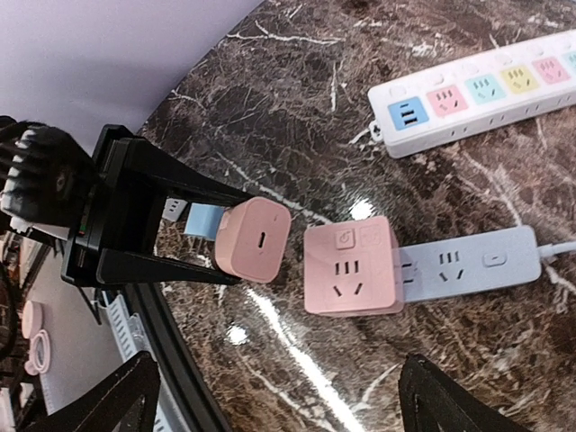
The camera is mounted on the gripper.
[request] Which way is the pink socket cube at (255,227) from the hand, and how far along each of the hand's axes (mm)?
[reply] left: 13 mm, up: 14 mm, forward: 78 mm
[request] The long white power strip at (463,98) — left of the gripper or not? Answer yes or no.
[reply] no
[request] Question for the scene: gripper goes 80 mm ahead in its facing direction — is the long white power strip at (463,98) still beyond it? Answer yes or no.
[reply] yes
